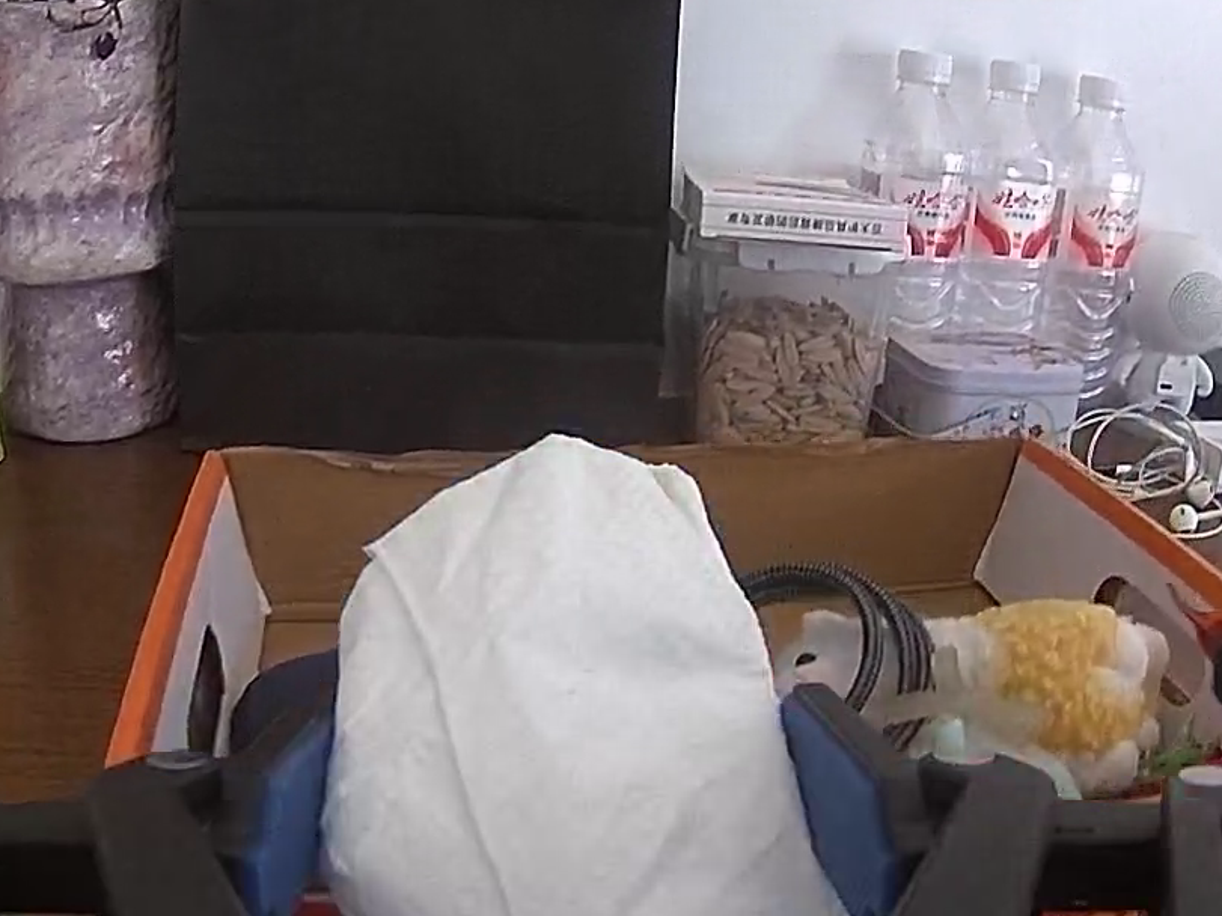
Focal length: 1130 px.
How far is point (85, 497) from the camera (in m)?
0.516
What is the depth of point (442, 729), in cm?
13.2
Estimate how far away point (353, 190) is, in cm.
54.8
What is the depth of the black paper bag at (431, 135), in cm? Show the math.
Real size: about 25.2 cm
Opposite edges: (175, 127), (674, 144)
Size in pixels = sqrt((674 - 175)^2 + (144 - 127)^2) = 499 px
Depth = focal length * real size / size in pixels = 1130 * 25.2 / 499 = 57.1 cm
